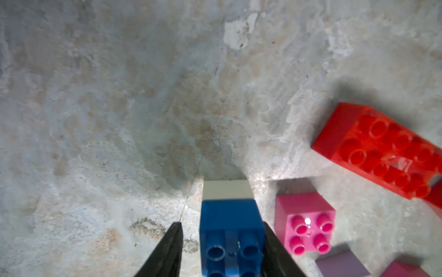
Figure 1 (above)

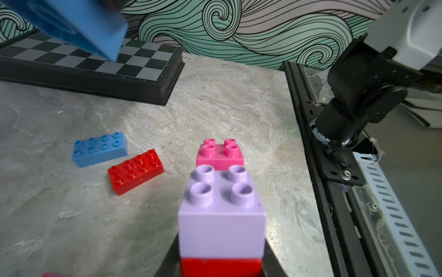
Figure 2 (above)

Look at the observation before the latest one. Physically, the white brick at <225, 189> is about 32 millimeters in length.
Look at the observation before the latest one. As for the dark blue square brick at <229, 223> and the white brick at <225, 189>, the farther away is the white brick.
